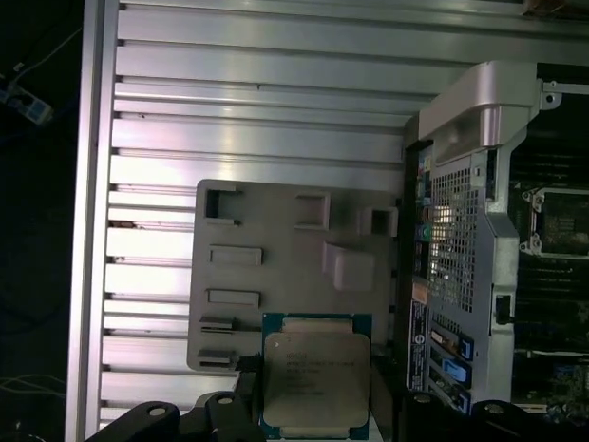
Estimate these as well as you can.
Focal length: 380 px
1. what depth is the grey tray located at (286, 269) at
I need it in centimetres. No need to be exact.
41 centimeters
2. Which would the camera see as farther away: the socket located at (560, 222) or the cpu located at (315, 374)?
The socket
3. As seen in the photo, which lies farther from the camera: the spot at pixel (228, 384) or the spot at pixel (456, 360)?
The spot at pixel (228, 384)
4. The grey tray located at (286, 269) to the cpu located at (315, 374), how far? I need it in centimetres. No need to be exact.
26 centimeters
